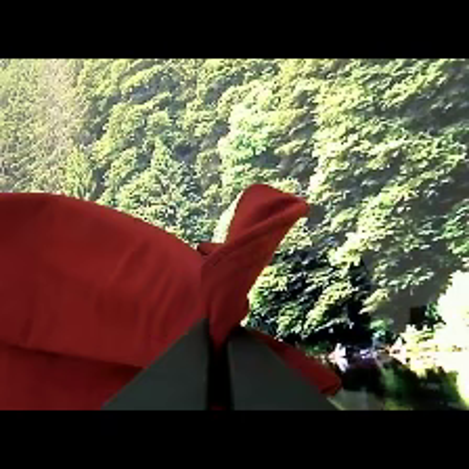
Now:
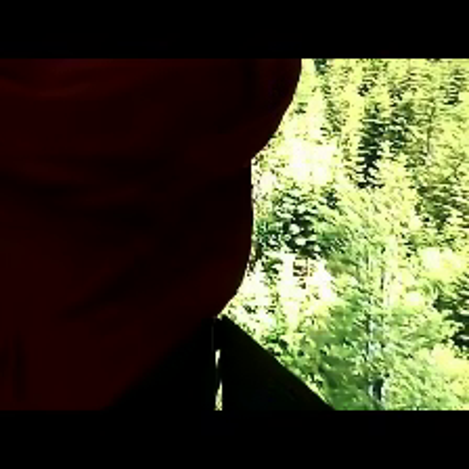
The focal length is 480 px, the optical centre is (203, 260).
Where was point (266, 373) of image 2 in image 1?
on the gripper
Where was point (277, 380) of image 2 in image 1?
on the gripper
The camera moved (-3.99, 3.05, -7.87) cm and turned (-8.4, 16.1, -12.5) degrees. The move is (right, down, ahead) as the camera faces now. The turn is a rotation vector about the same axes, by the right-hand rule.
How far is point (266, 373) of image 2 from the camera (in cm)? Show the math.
Same point in image 1: it moves with the camera, so can't triangulate
Depth ~ 11.7 cm
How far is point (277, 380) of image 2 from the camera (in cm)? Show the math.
Same point in image 1: it moves with the camera, so can't triangulate
Depth ~ 11.4 cm
